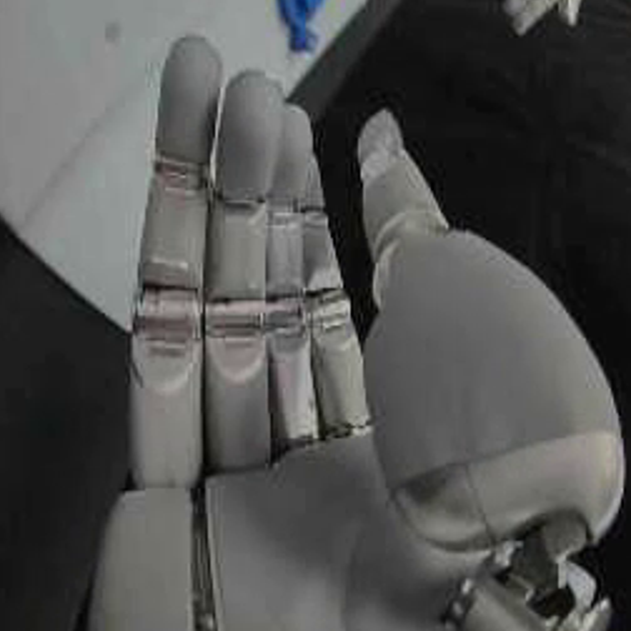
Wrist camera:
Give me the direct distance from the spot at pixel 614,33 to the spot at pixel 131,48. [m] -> As the crow flies, the spot at pixel 614,33 to the spot at pixel 131,48 is 1.884 m.
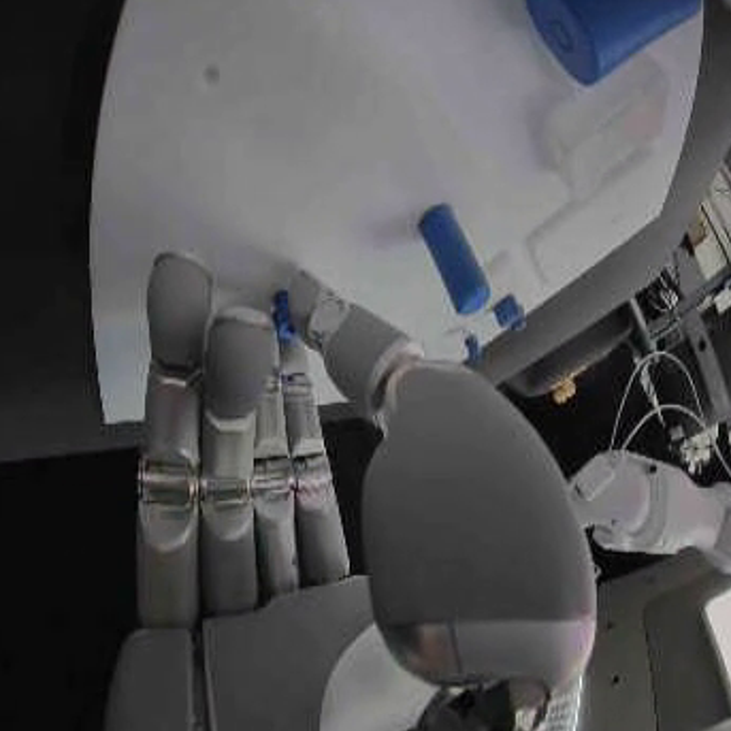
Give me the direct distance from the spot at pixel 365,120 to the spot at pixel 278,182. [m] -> As the crow flies, the spot at pixel 365,120 to the spot at pixel 278,182 is 0.032 m.
